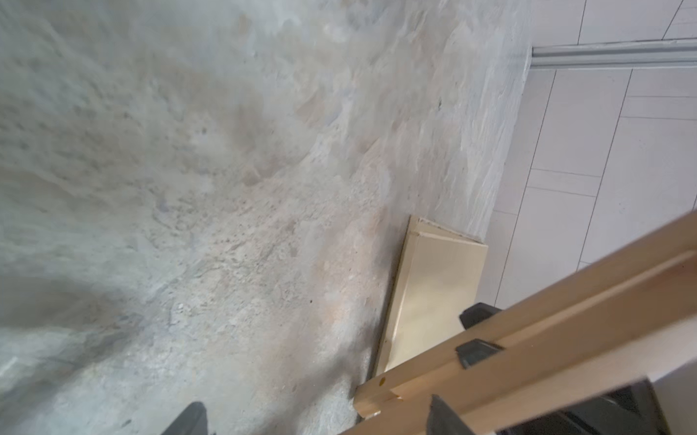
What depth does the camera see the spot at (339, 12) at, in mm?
147 millimetres

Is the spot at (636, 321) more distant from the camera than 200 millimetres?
No

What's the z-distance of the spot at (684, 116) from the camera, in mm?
632 millimetres

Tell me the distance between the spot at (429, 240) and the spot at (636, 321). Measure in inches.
7.6 inches

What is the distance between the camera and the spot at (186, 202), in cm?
10.0 centimetres

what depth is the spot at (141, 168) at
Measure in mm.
87 millimetres

